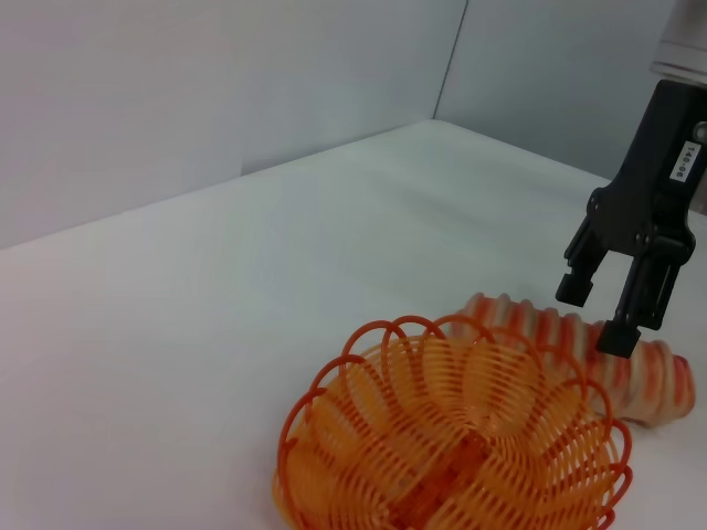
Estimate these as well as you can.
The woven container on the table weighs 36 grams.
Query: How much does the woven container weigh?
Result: The woven container weighs 36 grams.
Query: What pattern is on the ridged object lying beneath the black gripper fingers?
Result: It has alternating reddish and pale cream stripes.
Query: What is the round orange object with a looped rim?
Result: It is a woven basket.
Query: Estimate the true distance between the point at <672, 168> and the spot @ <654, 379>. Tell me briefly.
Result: 11.9 centimetres
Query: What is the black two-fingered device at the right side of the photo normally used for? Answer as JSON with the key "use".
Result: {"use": "gripping and picking up objects"}
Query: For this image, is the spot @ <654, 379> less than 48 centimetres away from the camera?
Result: Yep
